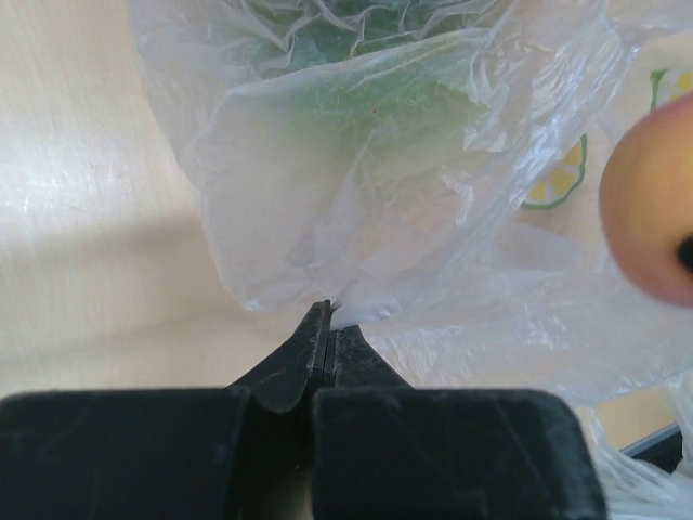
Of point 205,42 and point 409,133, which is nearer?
point 205,42

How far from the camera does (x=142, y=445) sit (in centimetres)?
3.2

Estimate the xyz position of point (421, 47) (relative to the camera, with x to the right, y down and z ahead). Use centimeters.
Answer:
(4.0, -12.1, 23.2)

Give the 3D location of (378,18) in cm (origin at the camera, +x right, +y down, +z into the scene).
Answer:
(1.6, -13.3, 22.7)

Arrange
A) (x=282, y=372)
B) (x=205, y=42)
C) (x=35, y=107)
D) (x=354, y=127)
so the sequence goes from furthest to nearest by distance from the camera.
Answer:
1. (x=354, y=127)
2. (x=205, y=42)
3. (x=35, y=107)
4. (x=282, y=372)

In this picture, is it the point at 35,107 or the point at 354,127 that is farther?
the point at 354,127

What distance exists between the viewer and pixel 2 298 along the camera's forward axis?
0.18 metres

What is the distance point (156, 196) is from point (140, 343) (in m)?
0.07

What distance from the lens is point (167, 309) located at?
205mm

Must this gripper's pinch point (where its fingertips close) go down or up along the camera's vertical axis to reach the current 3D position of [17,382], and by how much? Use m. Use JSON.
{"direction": "down", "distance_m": 0.035}

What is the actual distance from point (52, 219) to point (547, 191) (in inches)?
11.77

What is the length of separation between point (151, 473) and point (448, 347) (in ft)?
0.90

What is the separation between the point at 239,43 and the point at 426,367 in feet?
0.71

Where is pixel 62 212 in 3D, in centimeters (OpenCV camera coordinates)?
(-12.6, -2.3, 18.4)

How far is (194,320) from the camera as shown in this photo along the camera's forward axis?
0.691 ft

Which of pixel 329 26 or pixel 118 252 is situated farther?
pixel 329 26

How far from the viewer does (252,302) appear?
0.728 feet

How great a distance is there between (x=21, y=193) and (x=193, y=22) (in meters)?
0.11

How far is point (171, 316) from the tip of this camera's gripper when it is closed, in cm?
9.9

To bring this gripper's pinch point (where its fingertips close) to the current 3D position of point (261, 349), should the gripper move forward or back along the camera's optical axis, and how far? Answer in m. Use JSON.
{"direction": "forward", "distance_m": 0.076}

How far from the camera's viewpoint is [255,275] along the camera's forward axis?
0.22m

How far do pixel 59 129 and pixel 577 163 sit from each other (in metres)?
0.31

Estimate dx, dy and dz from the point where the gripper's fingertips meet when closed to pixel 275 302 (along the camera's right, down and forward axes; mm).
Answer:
(-34, 3, 77)

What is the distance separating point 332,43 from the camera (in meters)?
0.22

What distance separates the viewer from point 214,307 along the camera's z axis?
0.21 m

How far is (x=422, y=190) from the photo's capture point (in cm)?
25.6

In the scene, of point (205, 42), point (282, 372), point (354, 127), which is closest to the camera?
point (282, 372)
